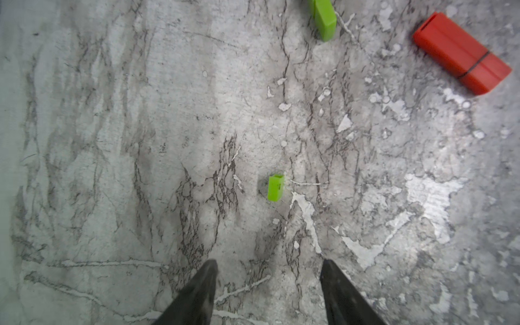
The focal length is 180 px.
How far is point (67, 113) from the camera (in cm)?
18.6
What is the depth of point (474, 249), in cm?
11.9
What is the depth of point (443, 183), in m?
0.12
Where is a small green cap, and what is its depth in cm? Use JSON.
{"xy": [277, 179], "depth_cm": 12.8}
